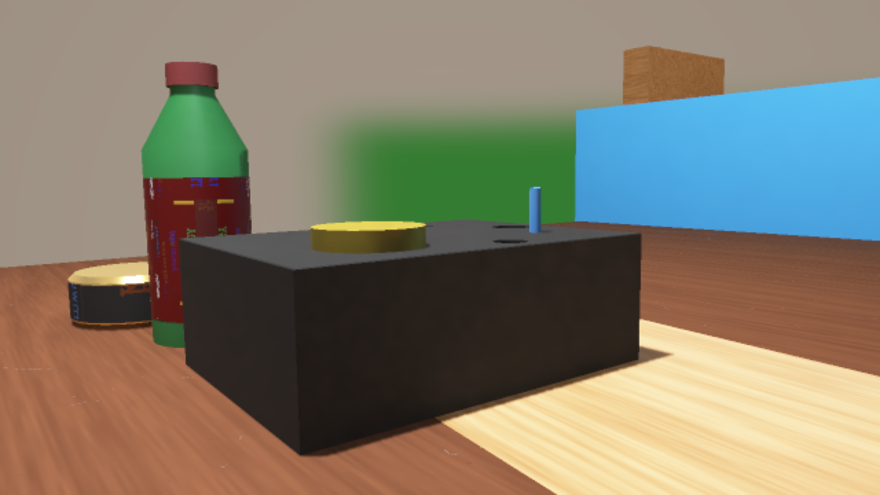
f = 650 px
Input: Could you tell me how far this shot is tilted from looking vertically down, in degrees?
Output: 84
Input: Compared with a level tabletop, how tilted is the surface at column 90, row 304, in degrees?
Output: 90
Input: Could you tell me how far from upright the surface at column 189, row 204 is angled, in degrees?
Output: 0
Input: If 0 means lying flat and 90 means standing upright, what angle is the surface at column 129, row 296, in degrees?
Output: 90
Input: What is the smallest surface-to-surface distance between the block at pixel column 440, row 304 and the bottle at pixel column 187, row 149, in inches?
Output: 1.2
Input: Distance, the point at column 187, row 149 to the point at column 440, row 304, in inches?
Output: 7.7
